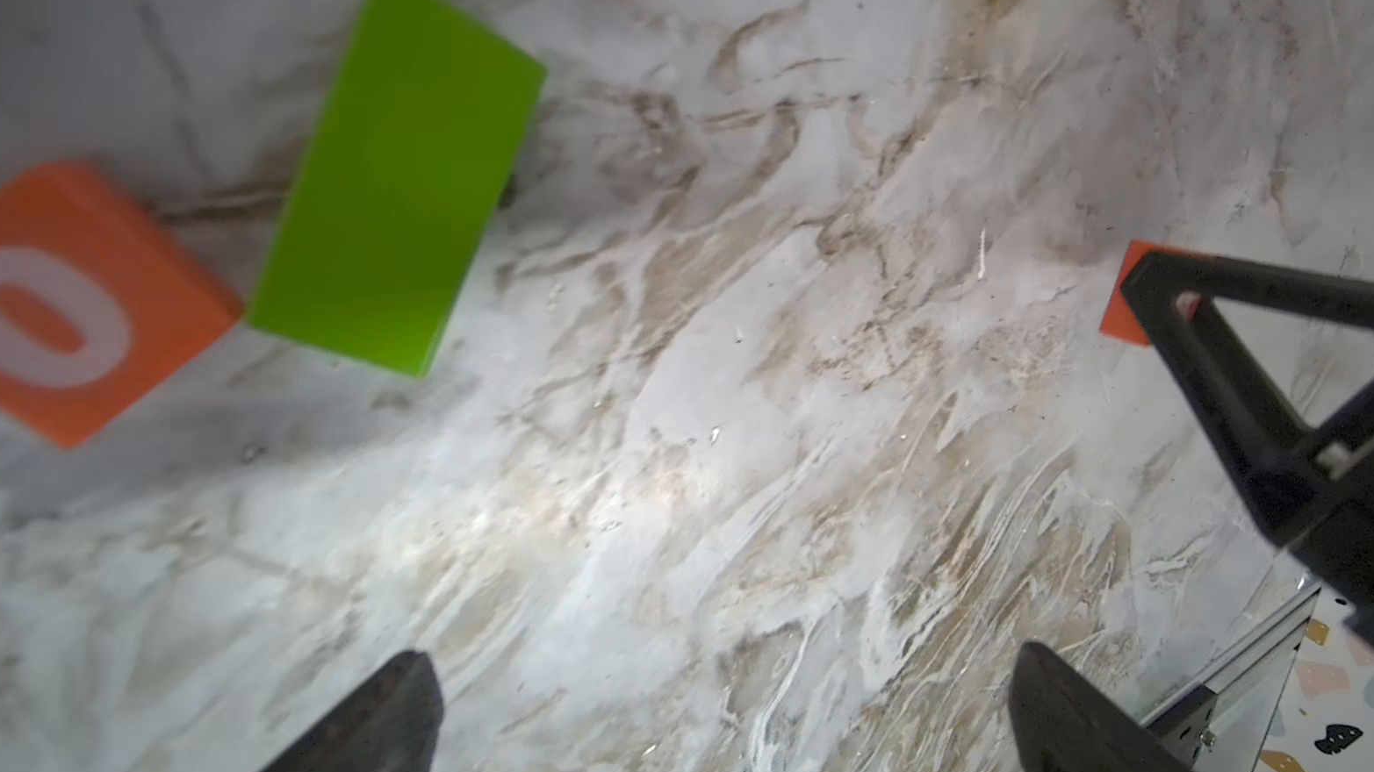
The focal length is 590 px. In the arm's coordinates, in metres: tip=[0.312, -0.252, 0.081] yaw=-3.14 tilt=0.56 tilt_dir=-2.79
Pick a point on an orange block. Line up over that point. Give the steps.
Orange block: at (50, 297)
Where the gripper would land: (589, 482)
Offset right in the picture ≈ -0.080 m
Offset up in the picture ≈ 0.057 m
Picture right, in the arm's axes = (cos(yaw), sin(yaw)) = (cos(-3.14), sin(-3.14)) = (-1.000, -0.002)
Picture up, in the arm's axes = (-sin(yaw), cos(yaw)) = (0.002, -1.000)
Move = offset right · picture right + offset up · picture up = -0.080 · (-1.000, -0.002) + 0.057 · (0.002, -1.000) = (0.080, -0.057) m
Target = tip + move = (0.312, -0.252) + (0.080, -0.057) = (0.392, -0.309) m
Length of the move = √(0.080² + (-0.057)²) = 0.098 m
Lined up to begin with (within 0.02 m)? 0.098 ≥ 0.02, so no
